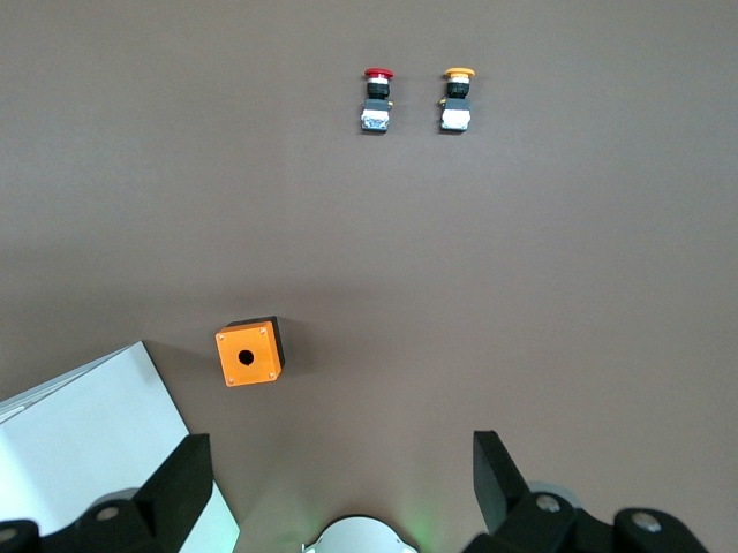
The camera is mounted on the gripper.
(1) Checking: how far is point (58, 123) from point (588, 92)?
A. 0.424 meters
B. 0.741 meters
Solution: B
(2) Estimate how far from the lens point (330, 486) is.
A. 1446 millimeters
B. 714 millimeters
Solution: B
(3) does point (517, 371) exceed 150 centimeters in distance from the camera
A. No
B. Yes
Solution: A
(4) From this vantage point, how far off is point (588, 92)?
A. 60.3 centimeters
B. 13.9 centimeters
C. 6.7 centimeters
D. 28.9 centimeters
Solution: A
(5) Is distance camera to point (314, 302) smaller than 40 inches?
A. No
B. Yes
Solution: B
